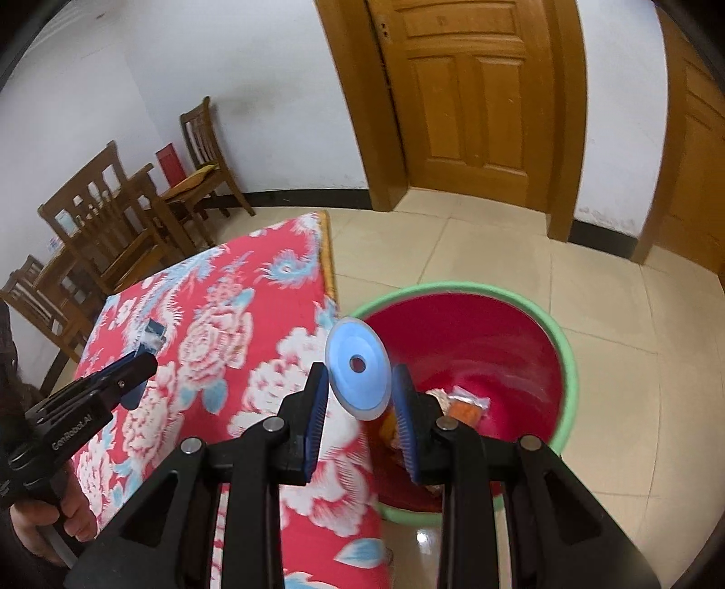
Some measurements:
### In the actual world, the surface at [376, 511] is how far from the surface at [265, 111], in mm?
about 1674 millimetres

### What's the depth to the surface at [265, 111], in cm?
about 121.0 centimetres

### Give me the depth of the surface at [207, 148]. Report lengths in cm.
about 144.0 centimetres

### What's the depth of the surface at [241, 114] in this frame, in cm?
about 127.6 centimetres

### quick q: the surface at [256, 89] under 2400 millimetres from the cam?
yes

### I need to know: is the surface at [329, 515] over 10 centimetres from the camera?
yes

